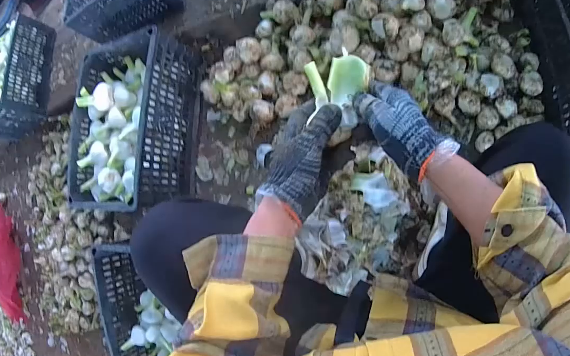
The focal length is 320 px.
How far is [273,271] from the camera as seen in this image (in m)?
0.327

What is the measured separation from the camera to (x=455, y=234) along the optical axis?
366mm

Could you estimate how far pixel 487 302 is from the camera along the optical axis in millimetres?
323

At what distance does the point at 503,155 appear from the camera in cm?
31.4

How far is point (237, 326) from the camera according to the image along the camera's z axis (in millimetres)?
282

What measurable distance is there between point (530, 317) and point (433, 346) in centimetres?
9.6

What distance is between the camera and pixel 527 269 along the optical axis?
24.1cm

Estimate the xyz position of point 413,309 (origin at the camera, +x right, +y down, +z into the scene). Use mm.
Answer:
(158, 160, 352)

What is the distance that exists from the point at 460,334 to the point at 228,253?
0.809 ft

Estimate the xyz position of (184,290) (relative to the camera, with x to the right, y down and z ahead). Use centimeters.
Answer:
(-11.4, 12.4, 33.4)

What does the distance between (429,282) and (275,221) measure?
9.06 inches

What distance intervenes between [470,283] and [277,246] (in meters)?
0.251

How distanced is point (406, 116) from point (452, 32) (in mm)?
432

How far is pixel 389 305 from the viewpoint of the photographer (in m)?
0.366

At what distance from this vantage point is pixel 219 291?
0.298 meters

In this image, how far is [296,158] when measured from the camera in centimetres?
33.6

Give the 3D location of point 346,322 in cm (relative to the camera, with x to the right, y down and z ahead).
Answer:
(7.7, 18.1, 37.4)
